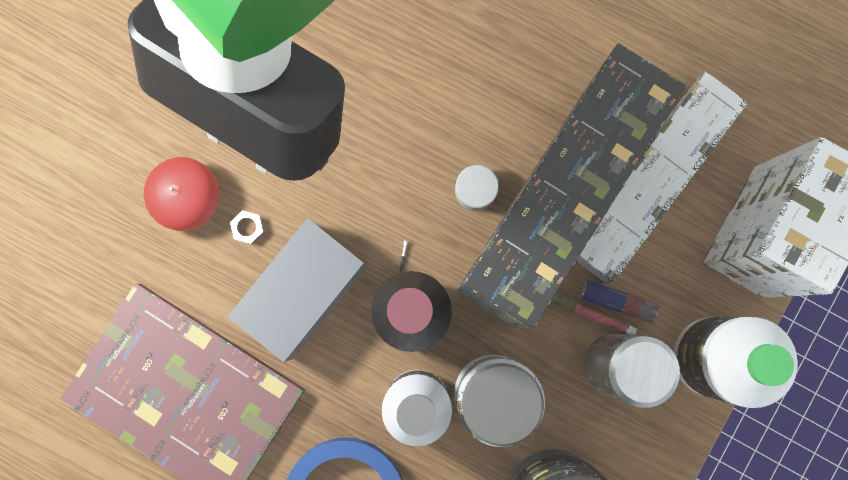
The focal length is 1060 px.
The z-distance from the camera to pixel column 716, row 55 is 0.941 metres.
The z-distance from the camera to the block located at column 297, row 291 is 0.865 metres.
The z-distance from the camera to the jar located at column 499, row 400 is 0.799 metres.
